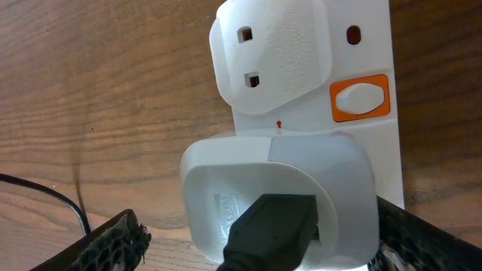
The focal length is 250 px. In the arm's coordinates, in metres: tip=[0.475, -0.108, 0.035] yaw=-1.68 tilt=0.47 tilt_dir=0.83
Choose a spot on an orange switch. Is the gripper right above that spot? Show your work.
Orange switch: pixel (343, 115)
Going straight down, the gripper lands at: (238, 224)
Error right in the picture ≈ 0.036 m
Error up in the picture ≈ 0.041 m
Picture right, in the arm's axes = (cos(yaw), sin(yaw)) = (cos(-1.68), sin(-1.68)) = (-0.109, -0.994)
Picture up, in the arm's axes = (-sin(yaw), cos(yaw)) = (0.994, -0.109)
Move = error right × picture right + error up × picture up = 0.036 × (-0.109, -0.994) + 0.041 × (0.994, -0.109) = (0.037, -0.040) m
Goal = tip + move = (0.475, -0.108) + (0.037, -0.040) = (0.512, -0.148) m
Distance to move = √(0.037² + (-0.040)²) = 0.054 m
Lined up (within 0.02 m)? 0.054 ≥ 0.02, so no
